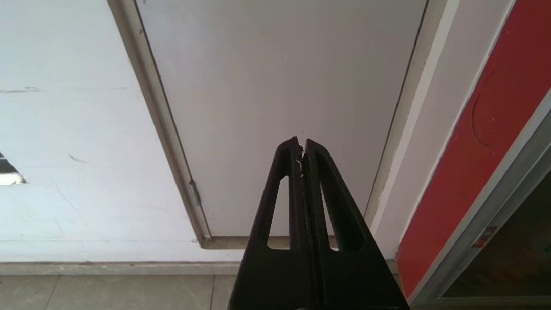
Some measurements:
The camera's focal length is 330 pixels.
Give me the difference in range between the spot at (227,237) and the spot at (189,130), the first being farther. In millimetres, please. Answer in a sentence.
The spot at (227,237) is more remote from the camera than the spot at (189,130) by 358 mm.
Could you check which is nearer to the camera, the spot at (89,69) or the spot at (36,175)? Answer in a sentence.
Weighing the spot at (89,69) against the spot at (36,175) for camera distance, the nearer is the spot at (89,69).
Give the depth of the spot at (52,237) relative to the camera. In millimetres, please. Answer in a sentence.
The spot at (52,237) is at a depth of 1097 mm.
The spot at (206,186) is how far from the camera, in millimetres? Answer in a sentence.
Along the camera's viewing axis, the spot at (206,186) is 953 mm out.
From the camera, how far is the spot at (220,208), in millimetres? Answer in a sentence.
In this image, the depth of the spot at (220,208) is roughly 1029 mm.
Between the spot at (36,175) and the spot at (227,237), how far is it, in millimetres? Answer in a sentence.
A string stretched from the spot at (227,237) to the spot at (36,175) would measure 595 mm.
Please give distance of the spot at (220,208) from the spot at (206,186). In millimetres, please. Answer in a sentence.
The vector from the spot at (220,208) to the spot at (206,186) has a length of 110 mm.
